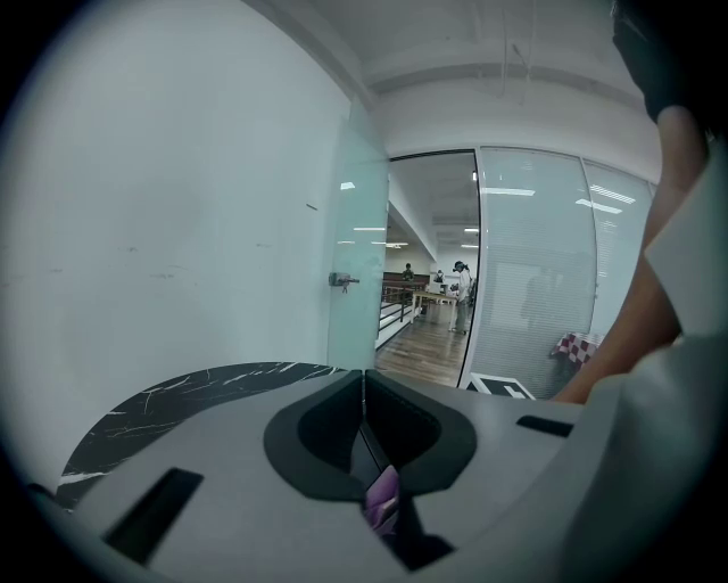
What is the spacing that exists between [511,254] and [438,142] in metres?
1.308

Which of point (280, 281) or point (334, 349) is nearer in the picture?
point (280, 281)

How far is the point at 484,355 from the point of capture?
1246 millimetres

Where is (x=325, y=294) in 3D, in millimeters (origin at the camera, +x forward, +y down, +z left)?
(1064, 35, 234)

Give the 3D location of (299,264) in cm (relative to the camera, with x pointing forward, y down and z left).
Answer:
(86.9, -12.7, 33.4)

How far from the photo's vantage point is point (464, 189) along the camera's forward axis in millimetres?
1784

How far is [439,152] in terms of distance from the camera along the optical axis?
1367 millimetres

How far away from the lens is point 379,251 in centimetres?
158.6

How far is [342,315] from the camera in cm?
123.7

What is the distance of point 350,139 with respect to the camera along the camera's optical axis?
1.063 metres

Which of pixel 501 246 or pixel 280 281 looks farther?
pixel 501 246

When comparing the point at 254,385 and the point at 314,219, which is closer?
the point at 254,385

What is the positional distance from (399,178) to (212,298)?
2196mm

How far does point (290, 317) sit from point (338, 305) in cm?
38.9

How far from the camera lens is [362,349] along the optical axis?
1523 millimetres

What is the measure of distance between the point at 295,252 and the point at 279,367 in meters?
0.562

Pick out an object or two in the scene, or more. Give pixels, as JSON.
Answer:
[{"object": "glass door", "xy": [355, 263]}, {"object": "person", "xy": [463, 289]}]

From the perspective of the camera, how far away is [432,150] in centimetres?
138.6
